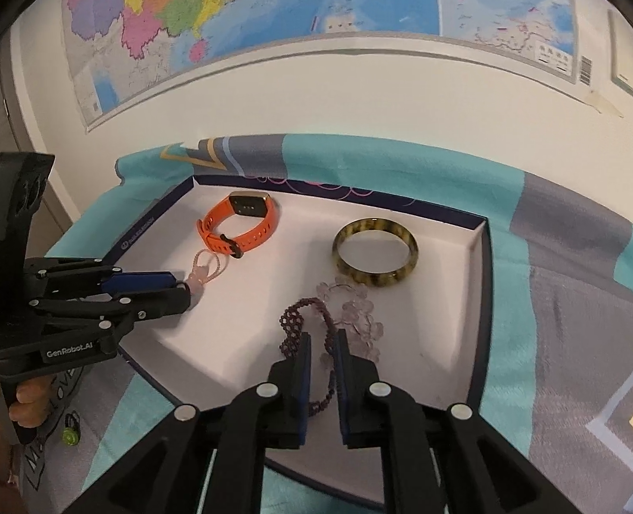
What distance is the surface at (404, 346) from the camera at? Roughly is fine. Roughly 138 mm
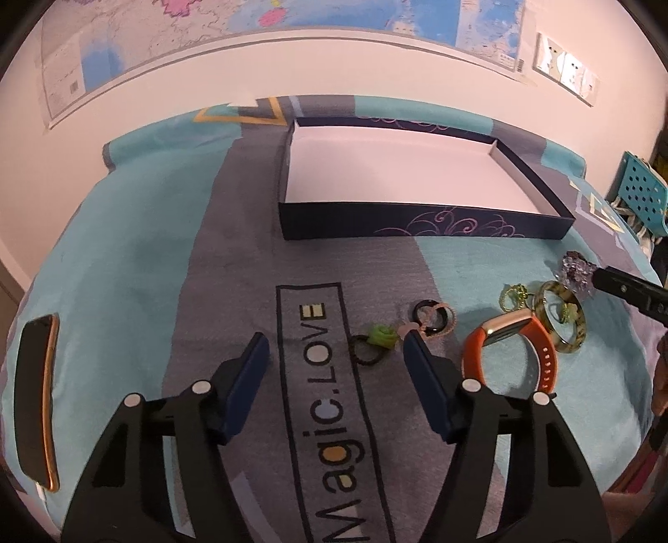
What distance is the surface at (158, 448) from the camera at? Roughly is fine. Roughly 53 mm
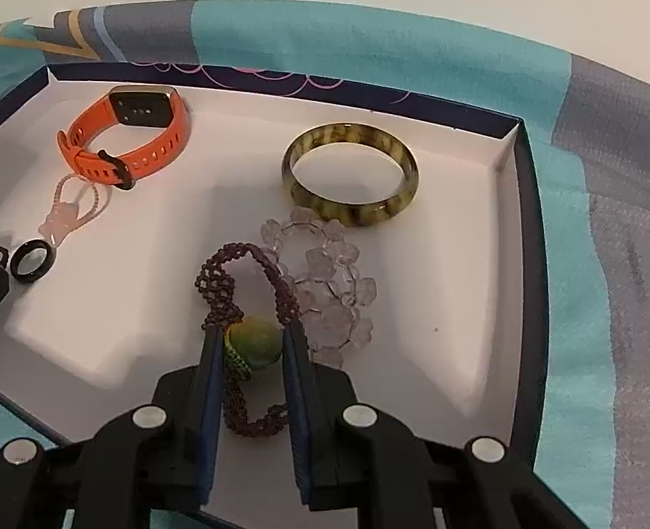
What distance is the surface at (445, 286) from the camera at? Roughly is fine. Roughly 158 mm
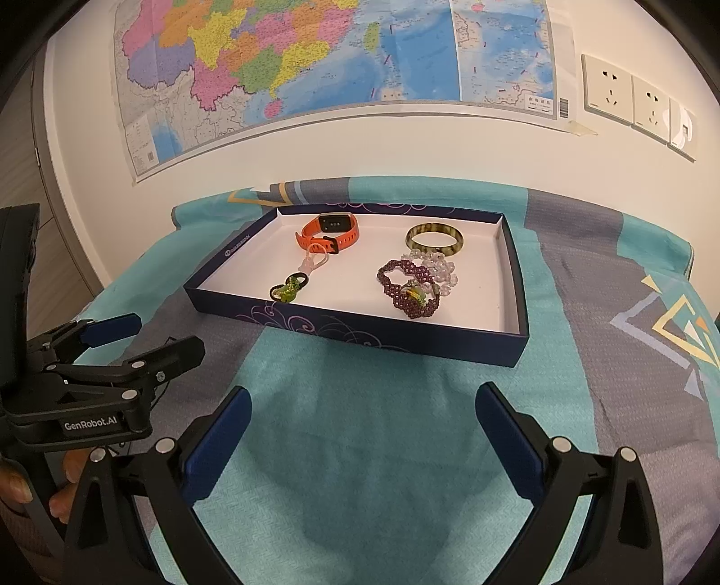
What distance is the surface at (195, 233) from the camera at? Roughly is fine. Roughly 435 mm
